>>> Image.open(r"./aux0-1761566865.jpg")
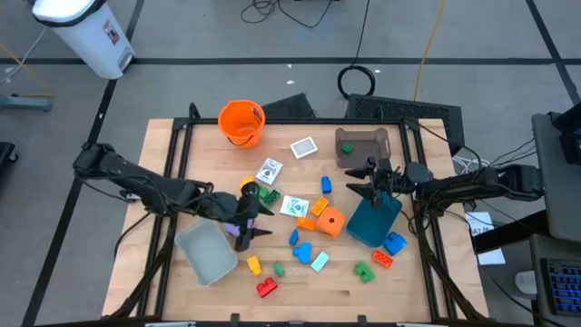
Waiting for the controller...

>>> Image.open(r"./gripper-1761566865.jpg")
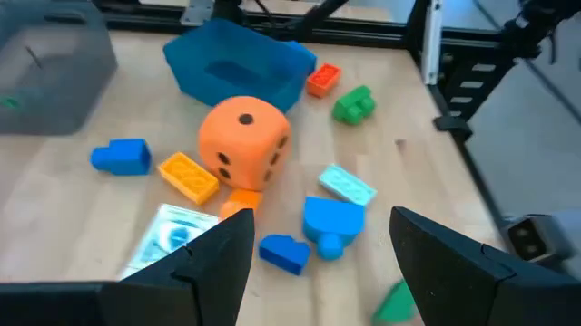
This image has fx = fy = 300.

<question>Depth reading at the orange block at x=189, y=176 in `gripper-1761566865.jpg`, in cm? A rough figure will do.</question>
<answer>About 33 centimetres.</answer>
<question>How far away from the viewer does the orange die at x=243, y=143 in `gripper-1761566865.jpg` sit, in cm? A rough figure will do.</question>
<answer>Its depth is about 29 centimetres.</answer>
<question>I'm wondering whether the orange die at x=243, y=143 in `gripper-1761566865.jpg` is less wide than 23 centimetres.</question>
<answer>yes</answer>
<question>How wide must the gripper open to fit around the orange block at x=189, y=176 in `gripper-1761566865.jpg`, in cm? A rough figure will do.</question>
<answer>Just about 4 centimetres.</answer>
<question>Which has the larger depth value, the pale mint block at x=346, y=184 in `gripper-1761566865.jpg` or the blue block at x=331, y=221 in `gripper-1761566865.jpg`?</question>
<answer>The pale mint block, I'd say.</answer>
